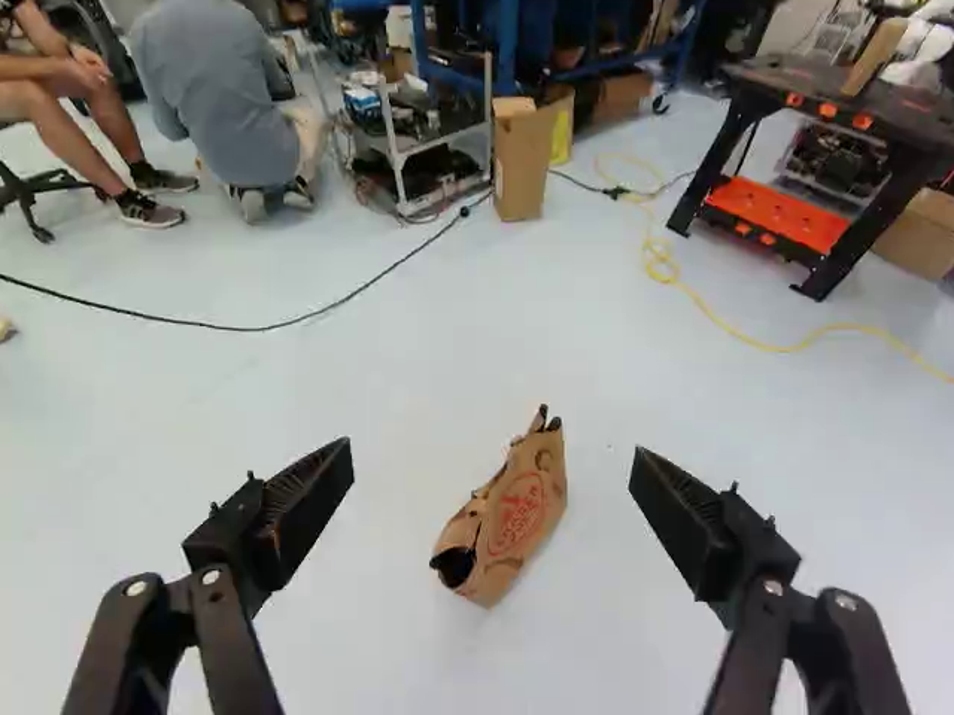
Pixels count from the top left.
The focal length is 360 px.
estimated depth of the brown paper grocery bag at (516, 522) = 0.74 m.
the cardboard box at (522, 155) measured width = 0.23 m.
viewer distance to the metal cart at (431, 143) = 1.48 m.
